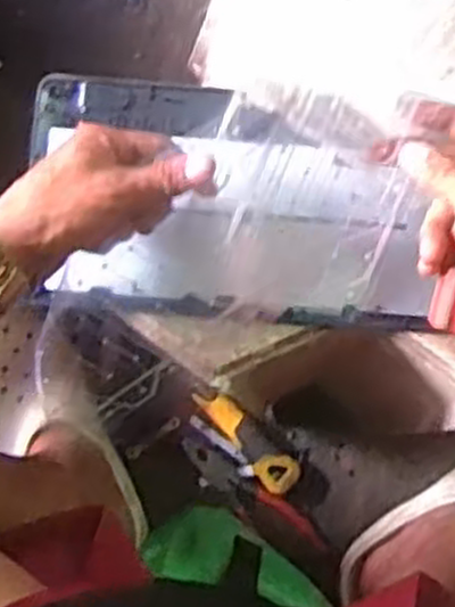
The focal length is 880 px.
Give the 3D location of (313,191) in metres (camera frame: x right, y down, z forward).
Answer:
(0.051, -0.066, 0.521)

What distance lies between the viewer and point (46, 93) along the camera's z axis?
59.9 cm

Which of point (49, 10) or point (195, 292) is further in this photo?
point (49, 10)

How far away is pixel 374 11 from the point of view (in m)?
0.627

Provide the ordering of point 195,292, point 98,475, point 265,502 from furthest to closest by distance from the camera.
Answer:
point 265,502, point 98,475, point 195,292

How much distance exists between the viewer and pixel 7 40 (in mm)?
840

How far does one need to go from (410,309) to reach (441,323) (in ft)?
0.258

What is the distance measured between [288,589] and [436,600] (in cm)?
11.2

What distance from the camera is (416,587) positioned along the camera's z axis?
2.111ft

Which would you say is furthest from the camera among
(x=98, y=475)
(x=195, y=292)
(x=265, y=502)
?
(x=265, y=502)

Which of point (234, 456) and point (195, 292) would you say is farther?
point (234, 456)

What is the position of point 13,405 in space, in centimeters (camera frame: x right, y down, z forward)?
(-18.4, 8.5, 77.9)

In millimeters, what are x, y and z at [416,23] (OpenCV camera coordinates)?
(140, -205, 628)

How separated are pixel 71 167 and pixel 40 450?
0.317m

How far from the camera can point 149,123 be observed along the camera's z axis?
0.613 m

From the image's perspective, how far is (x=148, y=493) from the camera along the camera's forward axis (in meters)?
0.813

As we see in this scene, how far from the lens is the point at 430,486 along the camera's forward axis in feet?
2.684

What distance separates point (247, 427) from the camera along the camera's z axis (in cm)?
82.8

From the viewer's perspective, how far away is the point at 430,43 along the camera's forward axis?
626mm

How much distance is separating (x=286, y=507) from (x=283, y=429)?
0.216 feet

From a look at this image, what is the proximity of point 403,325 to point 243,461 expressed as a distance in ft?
0.914

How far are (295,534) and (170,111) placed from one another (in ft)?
1.353
